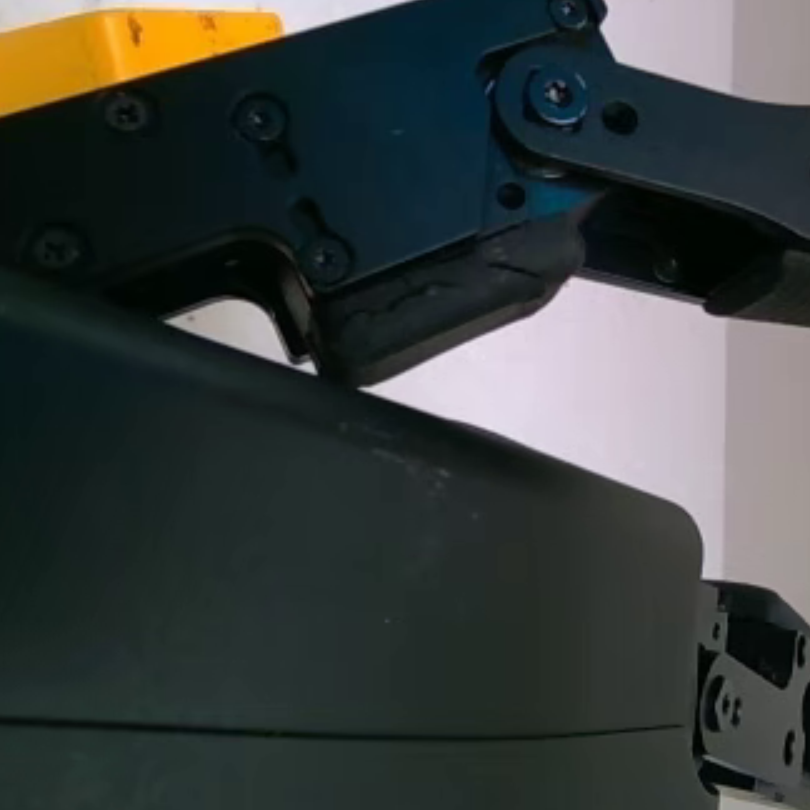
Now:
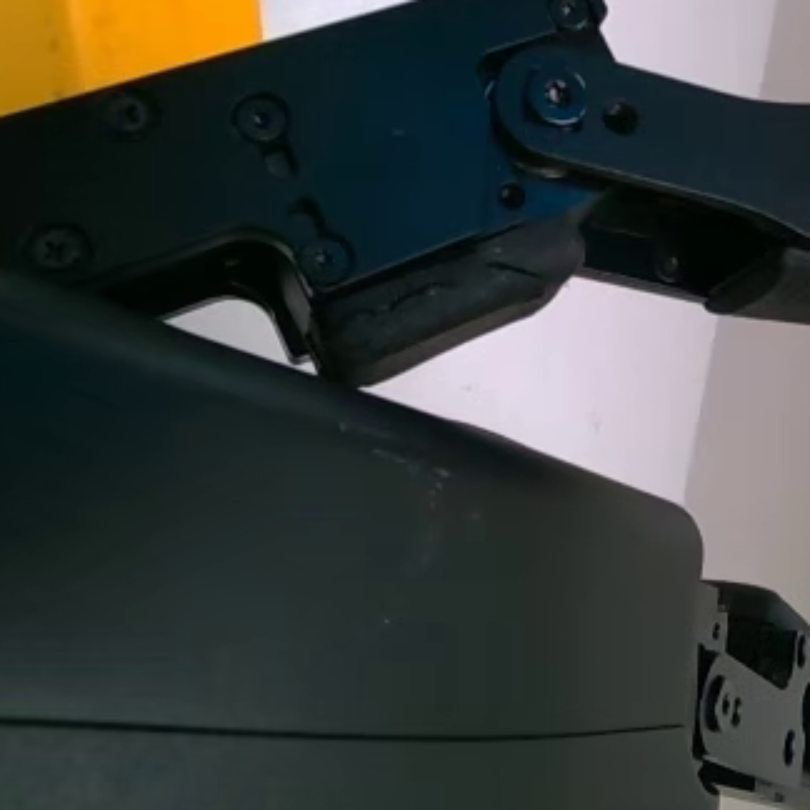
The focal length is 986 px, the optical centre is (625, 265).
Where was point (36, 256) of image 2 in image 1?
on the gripper
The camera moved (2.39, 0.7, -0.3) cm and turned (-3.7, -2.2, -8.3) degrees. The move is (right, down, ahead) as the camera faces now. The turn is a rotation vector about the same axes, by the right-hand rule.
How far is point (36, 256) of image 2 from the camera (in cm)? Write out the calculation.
In image 1: it moves with the camera, so can't triangulate
Depth ≈ 7.1 cm
